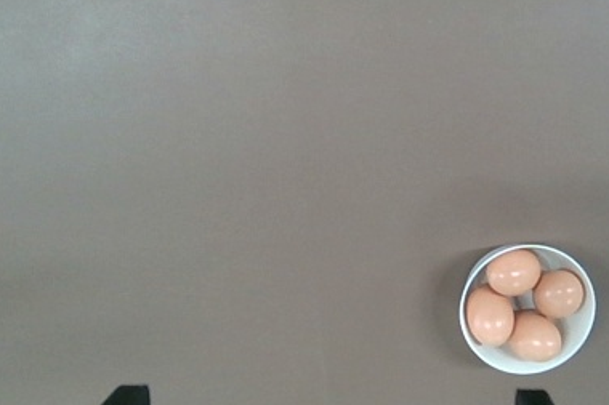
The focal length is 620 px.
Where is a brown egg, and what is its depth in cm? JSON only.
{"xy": [488, 311], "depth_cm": 53.3}
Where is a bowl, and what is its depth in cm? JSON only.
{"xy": [576, 327], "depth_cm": 54.2}
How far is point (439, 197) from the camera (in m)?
0.565
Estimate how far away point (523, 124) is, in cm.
55.6
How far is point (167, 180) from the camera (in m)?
0.560
